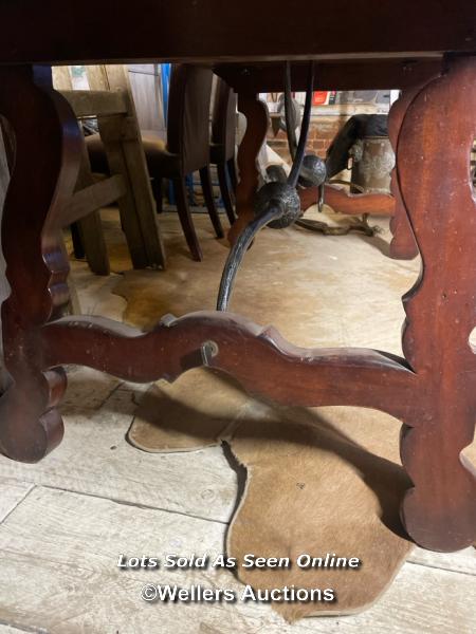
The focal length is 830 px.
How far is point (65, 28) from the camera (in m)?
1.74
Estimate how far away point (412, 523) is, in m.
1.83
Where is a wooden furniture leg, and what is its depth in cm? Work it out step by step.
Location: (401, 216)
Edge pixels: (401, 258), (403, 93)
Span in the image = √((403 - 401)² + (258 - 93)²) = 165 px
Physical span ≈ 60.1 cm
Depth = focal length · physical span / span in the image = 830 · 60.1 / 165 = 302.3 cm
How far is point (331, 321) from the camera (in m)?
2.55
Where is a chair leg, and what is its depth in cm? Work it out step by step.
Location: (186, 218)
Edge pixels: (176, 178), (198, 260)
Span in the image = √((198 - 176)² + (260 - 178)²) = 85 px
Physical span ≈ 33.0 cm
Depth = focal length · physical span / span in the image = 830 · 33.0 / 85 = 322.2 cm
